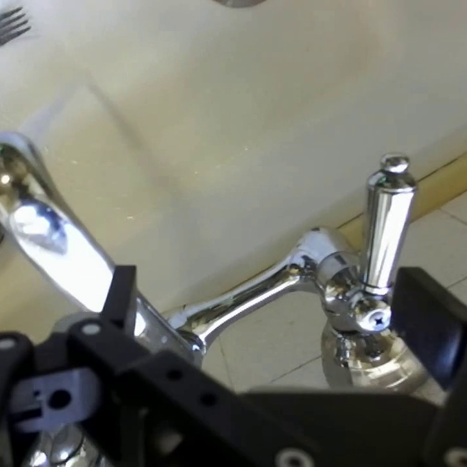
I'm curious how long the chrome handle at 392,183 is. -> About 0.063 m.
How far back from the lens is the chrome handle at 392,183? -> About 0.195 m.
